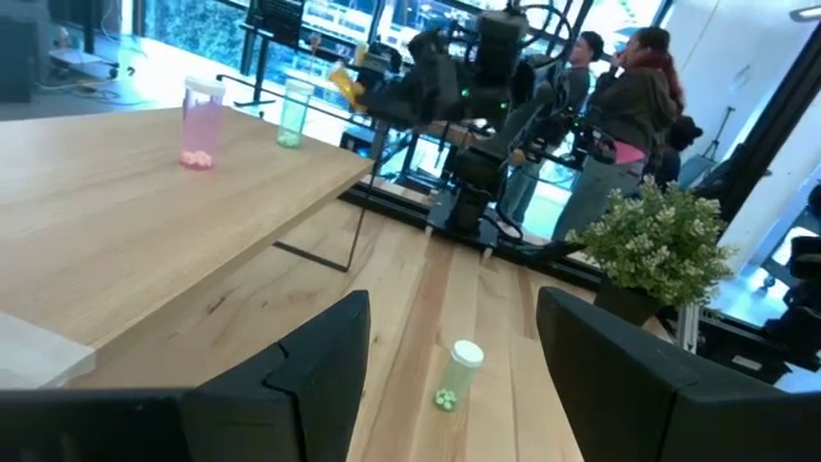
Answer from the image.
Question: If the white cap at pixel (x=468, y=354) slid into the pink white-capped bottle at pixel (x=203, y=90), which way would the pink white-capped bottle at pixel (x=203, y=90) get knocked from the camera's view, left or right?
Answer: left

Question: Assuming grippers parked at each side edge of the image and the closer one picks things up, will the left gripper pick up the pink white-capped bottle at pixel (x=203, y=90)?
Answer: yes

